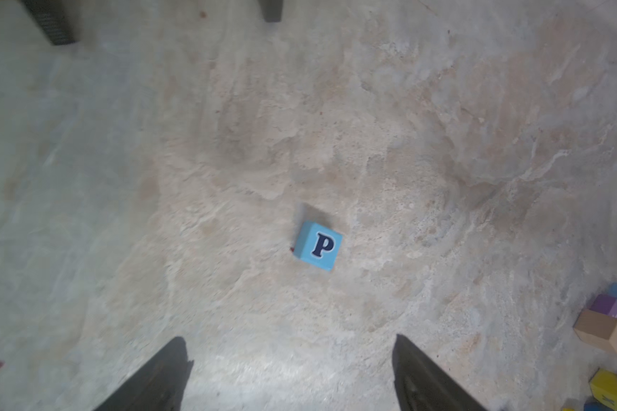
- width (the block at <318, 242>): 3.2 centimeters
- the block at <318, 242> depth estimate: 18.0 centimeters
